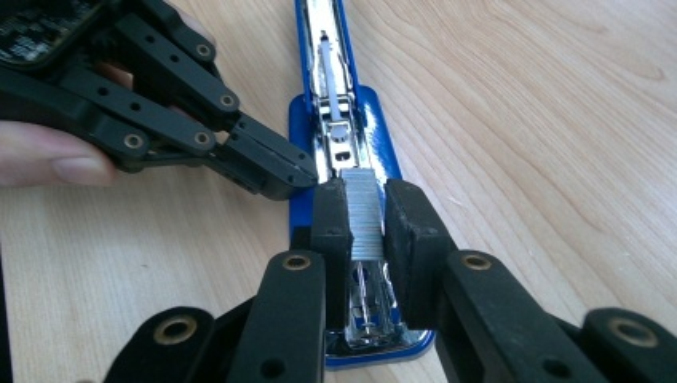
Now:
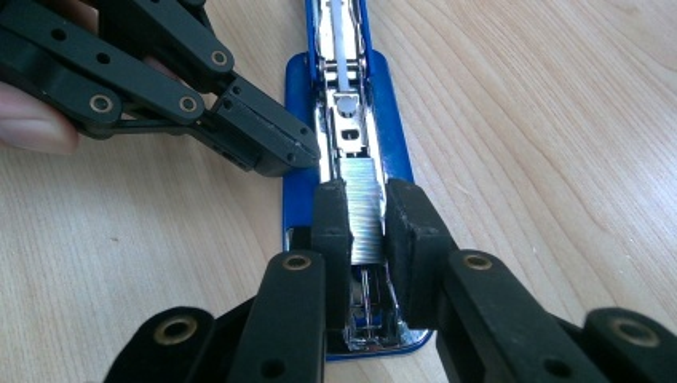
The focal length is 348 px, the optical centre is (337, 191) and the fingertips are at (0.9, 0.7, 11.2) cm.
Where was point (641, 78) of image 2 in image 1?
[618, 88]
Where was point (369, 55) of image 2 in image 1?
[357, 88]
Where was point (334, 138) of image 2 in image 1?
[329, 160]
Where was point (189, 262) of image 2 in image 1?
[208, 282]
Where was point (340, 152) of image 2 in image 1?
[335, 172]
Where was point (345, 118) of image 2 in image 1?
[338, 143]
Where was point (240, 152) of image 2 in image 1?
[248, 177]
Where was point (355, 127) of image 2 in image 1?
[347, 150]
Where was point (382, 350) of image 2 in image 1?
[384, 351]
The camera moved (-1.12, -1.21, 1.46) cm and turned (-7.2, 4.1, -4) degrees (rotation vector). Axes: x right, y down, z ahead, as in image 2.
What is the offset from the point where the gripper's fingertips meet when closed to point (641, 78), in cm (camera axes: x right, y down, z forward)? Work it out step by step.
Same point in image 1: (618, 88)
Lens distortion: small
With the camera's turn undone = (618, 88) rotated by (7.2, -4.1, 4) degrees = (597, 65)
Shift in x = 597 − 641 = -44 px
Pixels from centre = 597 − 337 = 260 px
Depth = (focal length × move right − pixels from centre × move ahead) / shift = (348 × (-1.12) − 260 × 1.46) / (-44) = (-389.76 − 379.6) / (-44) = -769.36 / (-44) = 17.5 cm
Right of the camera = (x − centre x) × depth / focal length = (641 − 337) × 17.5 / 348 = 15.3 cm
Down from the camera = (y − centre y) × depth / focal length = (78 − 191) × 17.5 / 348 = -5.7 cm
From the fingertips = (right, down, depth) − fingertips = (15.3, -5.7, 17.5) − (0.9, 0.7, 11.2) = (14.4, -6.4, 6.3) cm
Between the fingers? no
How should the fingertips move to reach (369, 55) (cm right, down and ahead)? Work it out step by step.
Same point in image 1: (357, 88)
Lens distortion: small
With the camera's turn undone = (357, 88) rotated by (7.2, -4.1, 4) degrees = (341, 40)
Shift in x = 341 − 369 = -28 px
Pixels from centre = 341 − 337 = 4 px
Depth = (focal length × move right − pixels from centre × move ahead) / shift = (348 × (-1.12) − 4 × 1.46) / (-28) = (-389.76 − 5.84) / (-28) = -395.6 / (-28) = 14.1 cm
Right of the camera = (x − centre x) × depth / focal length = (369 − 337) × 14.1 / 348 = 1.3 cm
Down from the camera = (y − centre y) × depth / focal length = (55 − 191) × 14.1 / 348 = -5.5 cm
From the fingertips = (right, down, depth) − fingertips = (1.3, -5.5, 14.1) − (0.9, 0.7, 11.2) = (0.4, -6.2, 2.9) cm
Between the fingers? no
